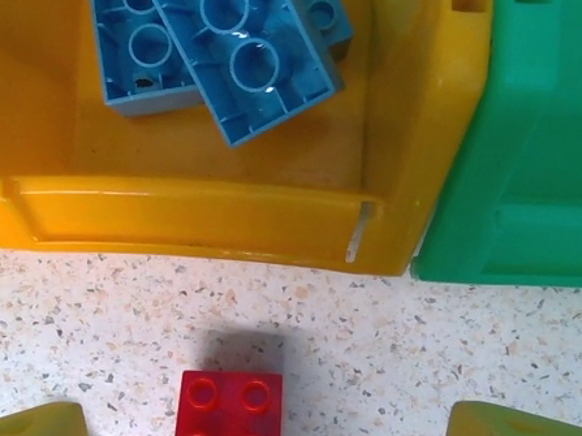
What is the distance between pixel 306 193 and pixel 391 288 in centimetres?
6.1

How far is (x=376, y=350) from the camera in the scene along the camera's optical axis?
172 mm

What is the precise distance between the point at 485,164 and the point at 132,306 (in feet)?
0.404

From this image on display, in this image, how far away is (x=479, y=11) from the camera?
0.321 ft

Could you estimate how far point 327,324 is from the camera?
6.80 inches

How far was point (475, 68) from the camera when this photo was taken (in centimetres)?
9.6

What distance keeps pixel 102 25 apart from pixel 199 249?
0.234 feet

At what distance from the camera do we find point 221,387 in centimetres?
15.3

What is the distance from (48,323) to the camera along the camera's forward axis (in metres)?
0.174

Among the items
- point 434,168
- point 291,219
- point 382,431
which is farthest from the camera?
point 382,431

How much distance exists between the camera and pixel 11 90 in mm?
132

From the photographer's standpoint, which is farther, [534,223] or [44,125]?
[44,125]

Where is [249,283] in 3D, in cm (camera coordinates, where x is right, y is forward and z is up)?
(-1.4, 17.3, -2.2)

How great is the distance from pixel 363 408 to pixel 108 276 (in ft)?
0.324

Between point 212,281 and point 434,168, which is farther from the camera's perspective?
point 212,281

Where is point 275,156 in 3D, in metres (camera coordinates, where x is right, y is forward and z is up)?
(-0.005, 0.172, 0.020)

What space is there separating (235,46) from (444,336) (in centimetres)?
11.4

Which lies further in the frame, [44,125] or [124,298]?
[124,298]

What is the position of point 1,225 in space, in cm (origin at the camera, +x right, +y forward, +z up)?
(-7.9, 13.4, -0.2)

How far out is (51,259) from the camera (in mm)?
175

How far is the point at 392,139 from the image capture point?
0.415 ft

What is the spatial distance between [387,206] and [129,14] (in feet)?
0.311

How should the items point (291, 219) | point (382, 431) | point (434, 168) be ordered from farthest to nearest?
point (382, 431)
point (291, 219)
point (434, 168)
